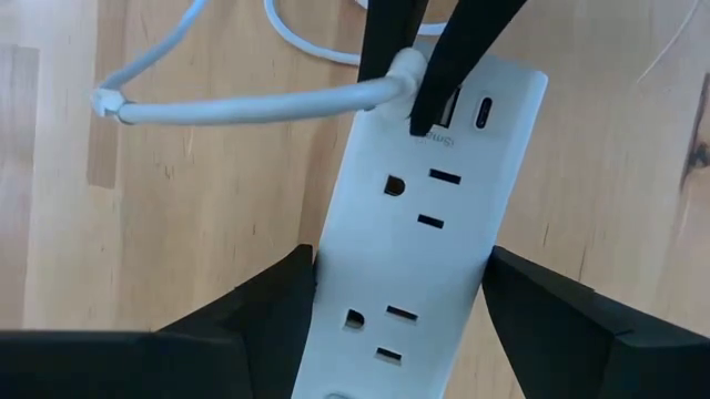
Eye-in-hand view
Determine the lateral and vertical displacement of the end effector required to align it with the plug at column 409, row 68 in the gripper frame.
0.0 cm to the right / 5.6 cm up
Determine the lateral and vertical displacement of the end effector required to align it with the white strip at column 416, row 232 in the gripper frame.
0.6 cm to the right / 1.5 cm up
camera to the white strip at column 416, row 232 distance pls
9.8 cm
